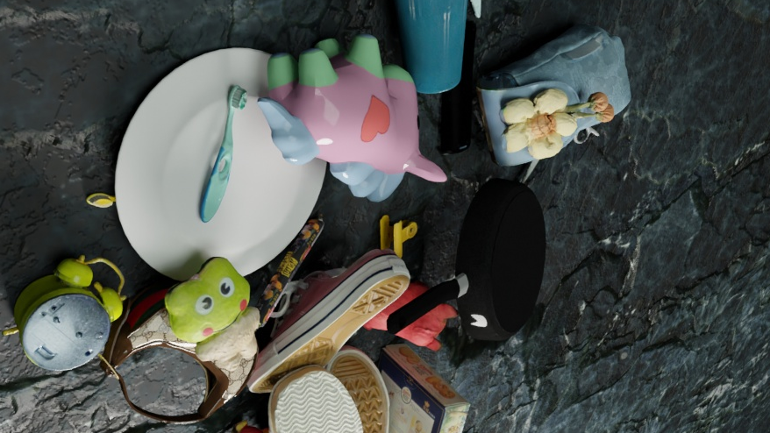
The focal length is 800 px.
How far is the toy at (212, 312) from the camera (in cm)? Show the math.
Opposite edges: (176, 337), (242, 276)
Actual span across the view ≈ 8.9 cm
Apparent span = √((242 - 176)² + (337 - 276)²) = 90 px
Depth = focal length · actual span / apparent span = 800 · 8.9 / 90 = 79.1 cm
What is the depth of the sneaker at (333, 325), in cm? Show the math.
Opposite edges: (248, 389), (397, 255)
Actual span across the view ≈ 22.5 cm
Apparent span = √((397 - 248)² + (389 - 255)²) = 200 px
Depth = focal length · actual span / apparent span = 800 · 22.5 / 200 = 90.0 cm
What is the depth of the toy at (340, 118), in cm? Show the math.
Opposite edges: (321, 40), (377, 202)
Actual span across the view ≈ 16.8 cm
Apparent span = √((377 - 321)² + (202 - 40)²) = 171 px
Depth = focal length · actual span / apparent span = 800 · 16.8 / 171 = 78.6 cm
